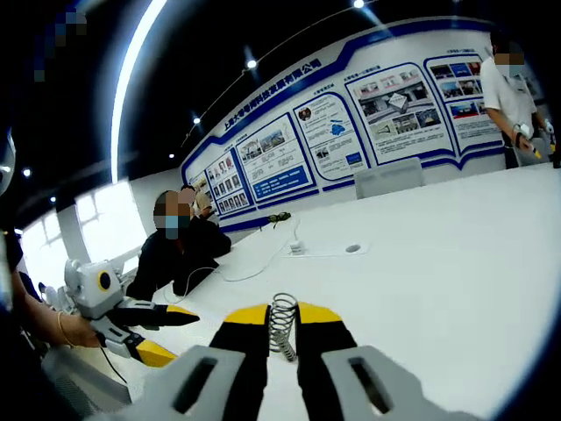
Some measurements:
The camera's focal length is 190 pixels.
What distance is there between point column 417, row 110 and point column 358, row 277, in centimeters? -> 201.4 centimeters or so.
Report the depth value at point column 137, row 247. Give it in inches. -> Depth: 131.6 inches.
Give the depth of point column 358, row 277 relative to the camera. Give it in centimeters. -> 33.2 centimeters.
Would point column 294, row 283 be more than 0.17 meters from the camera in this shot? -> yep
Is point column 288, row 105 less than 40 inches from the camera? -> nope
